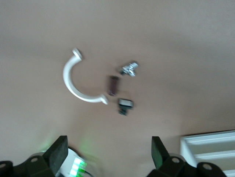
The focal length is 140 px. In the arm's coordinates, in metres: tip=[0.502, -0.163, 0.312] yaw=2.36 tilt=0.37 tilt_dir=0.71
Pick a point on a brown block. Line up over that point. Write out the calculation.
Brown block: pixel (113, 85)
Going straight down, the gripper lands at: (117, 64)
Gap right in the picture ≈ -0.016 m
Gap up in the picture ≈ -0.062 m
Picture right, in the arm's axes = (cos(yaw), sin(yaw)) = (cos(2.36), sin(2.36)) = (-0.710, 0.704)
Picture up, in the arm's axes = (-sin(yaw), cos(yaw)) = (-0.704, -0.710)
Move = gap right × picture right + gap up × picture up = -0.016 × (-0.710, 0.704) + (-0.062) × (-0.704, -0.710) = (0.055, 0.033) m
New position = tip + move = (0.502, -0.163) + (0.055, 0.033) = (0.557, -0.130) m
Distance to move = √(0.055² + 0.033²) = 0.064 m
Lined up before the move (within 0.02 m)? 0.064 ≥ 0.02, so no
